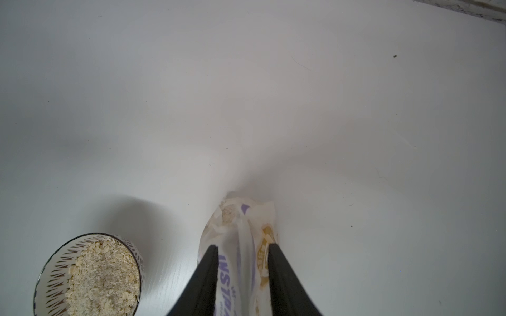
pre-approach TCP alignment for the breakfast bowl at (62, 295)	left: 221 millimeters, down: 150 millimeters
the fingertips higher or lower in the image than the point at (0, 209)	lower
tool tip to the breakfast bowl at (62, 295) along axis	56 millimeters
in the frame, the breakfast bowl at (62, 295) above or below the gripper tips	below
